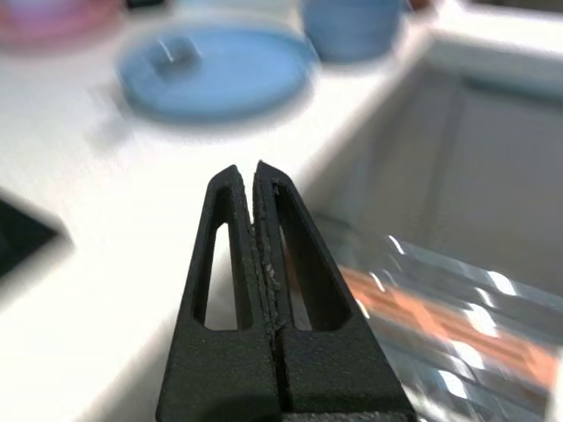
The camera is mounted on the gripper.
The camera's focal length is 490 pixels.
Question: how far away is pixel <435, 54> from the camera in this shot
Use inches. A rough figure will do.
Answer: 25 in

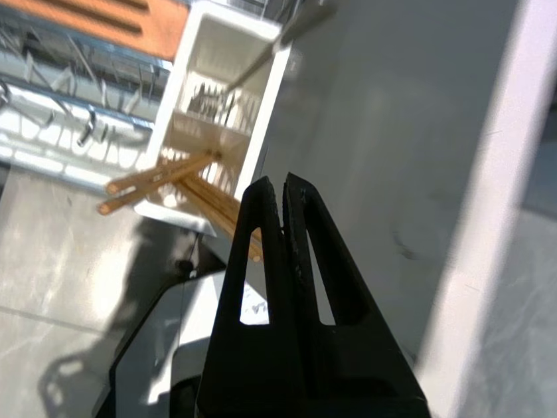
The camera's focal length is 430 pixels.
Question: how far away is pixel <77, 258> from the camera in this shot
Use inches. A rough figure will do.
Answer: 34 in

